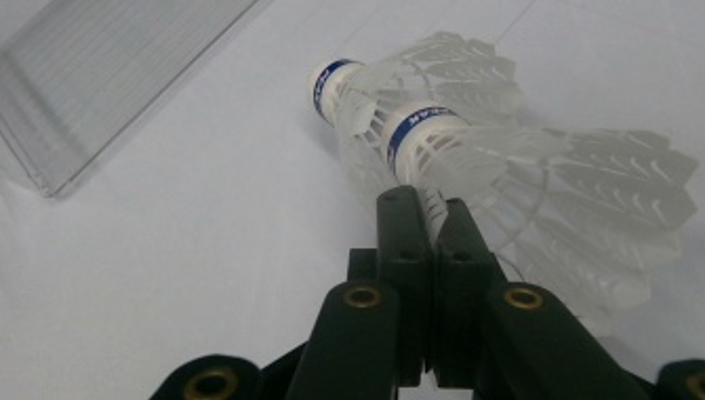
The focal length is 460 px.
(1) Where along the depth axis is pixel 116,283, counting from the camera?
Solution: approximately 0.194m
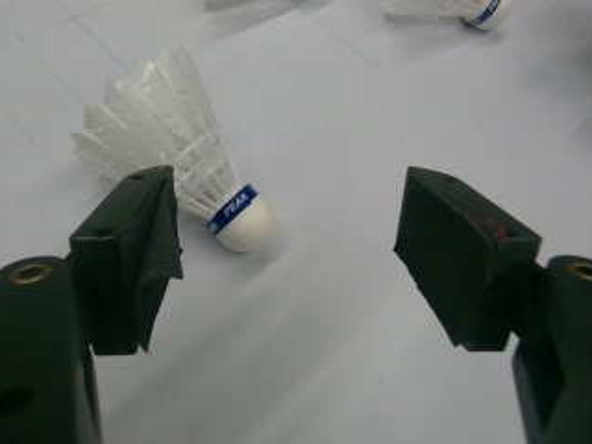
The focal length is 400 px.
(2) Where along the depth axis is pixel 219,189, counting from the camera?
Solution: approximately 0.158m
